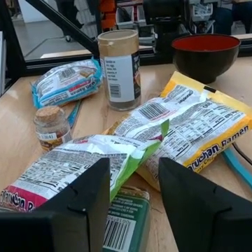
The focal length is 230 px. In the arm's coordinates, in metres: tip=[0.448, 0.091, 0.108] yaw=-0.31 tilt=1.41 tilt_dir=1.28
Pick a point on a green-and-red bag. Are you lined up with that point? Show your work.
Green-and-red bag: at (76, 168)
Spot straight below the gripper: (143, 245)
Offset right in the image ≈ -0.042 m
Offset up in the image ≈ 0.046 m
Image right, in the arm's axes = (cos(yaw), sin(yaw)) = (cos(-0.31), sin(-0.31)) = (0.952, -0.305)
Image up, in the arm's axes = (-sin(yaw), cos(yaw)) = (0.305, 0.952)
Move = offset right · image right + offset up · image up = -0.042 · (0.952, -0.305) + 0.046 · (0.305, 0.952) = (-0.026, 0.057) m
Goal = tip + move = (0.448, 0.091) + (-0.026, 0.057) = (0.422, 0.148) m
Distance to move = √((-0.026)² + 0.057²) = 0.063 m
Lined up (within 0.02 m)? 0.063 ≥ 0.02, so no
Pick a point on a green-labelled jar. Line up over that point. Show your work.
Green-labelled jar: at (124, 220)
Spot straight below the gripper: (143, 245)
Offset right in the image ≈ -0.011 m
Offset up in the image ≈ 0.017 m
Image right, in the arm's axes = (cos(yaw), sin(yaw)) = (cos(-0.31), sin(-0.31)) = (0.952, -0.305)
Image up, in the arm's axes = (-sin(yaw), cos(yaw)) = (0.305, 0.952)
Move = offset right · image right + offset up · image up = -0.011 · (0.952, -0.305) + 0.017 · (0.305, 0.952) = (-0.005, 0.020) m
Goal = tip + move = (0.448, 0.091) + (-0.005, 0.020) = (0.443, 0.111) m
Distance to move = √((-0.005)² + 0.020²) = 0.021 m
Lined up before the move (within 0.02 m)? 0.021 ≥ 0.02, so no
